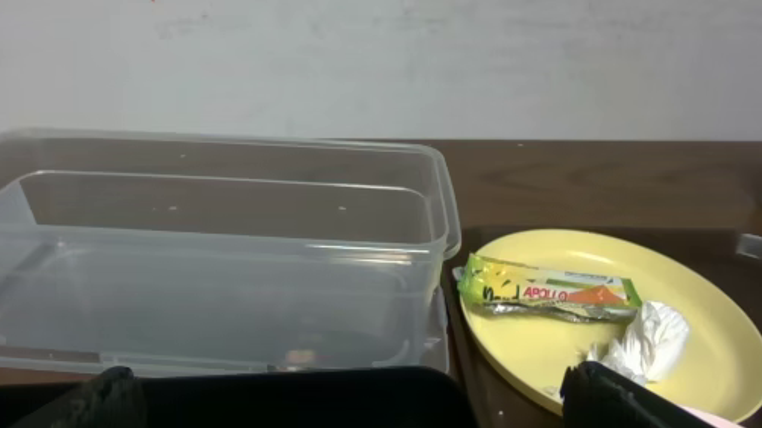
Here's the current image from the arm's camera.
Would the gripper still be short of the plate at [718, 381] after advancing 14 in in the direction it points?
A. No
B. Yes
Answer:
A
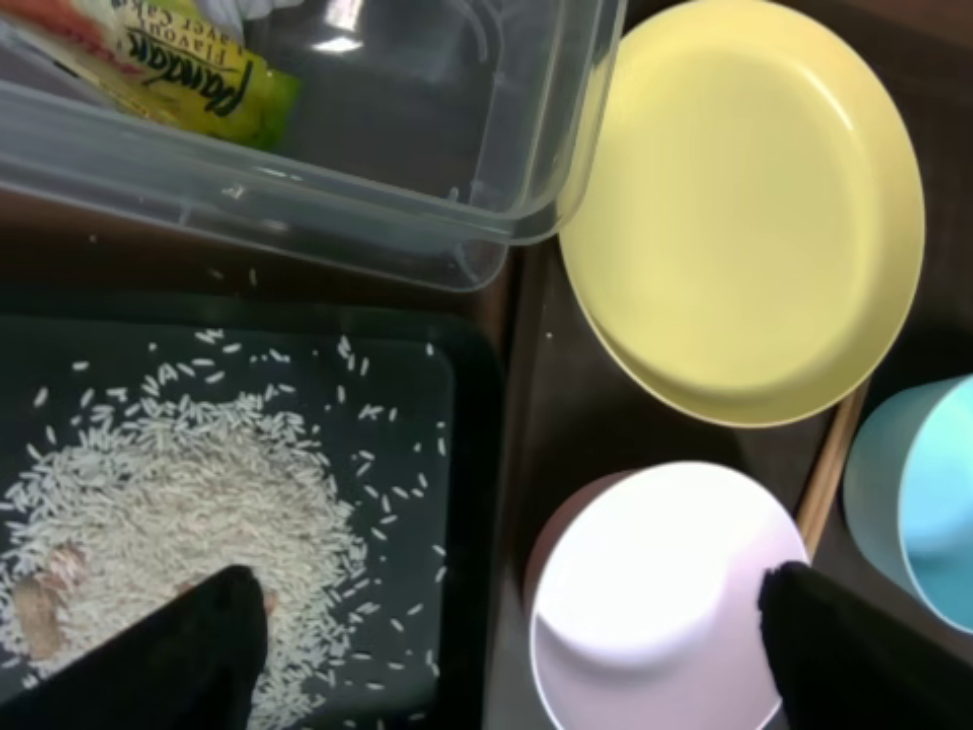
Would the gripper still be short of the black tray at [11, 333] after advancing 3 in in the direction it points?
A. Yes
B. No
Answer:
A
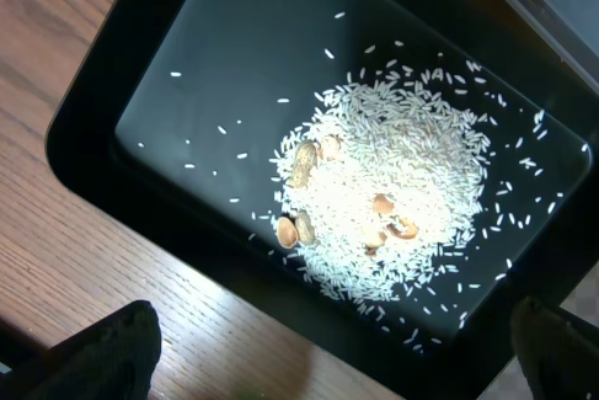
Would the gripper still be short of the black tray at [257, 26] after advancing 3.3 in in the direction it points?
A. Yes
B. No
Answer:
A
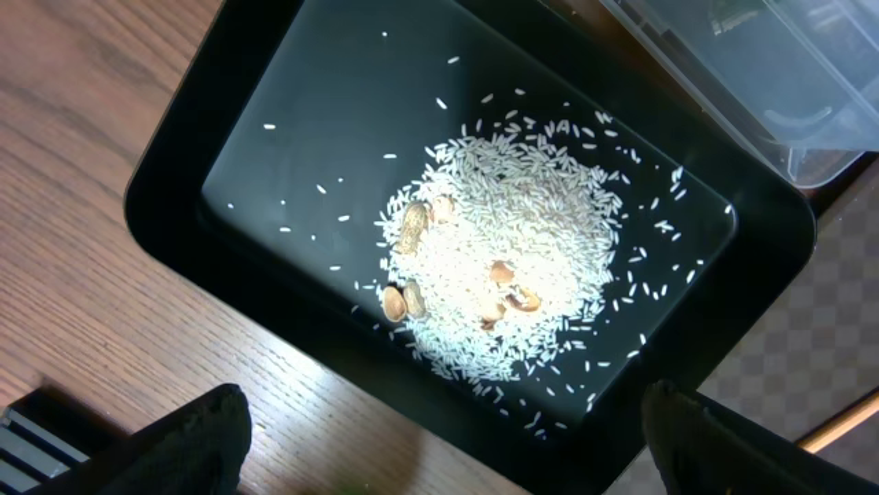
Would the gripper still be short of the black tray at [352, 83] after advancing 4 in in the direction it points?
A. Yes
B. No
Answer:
A
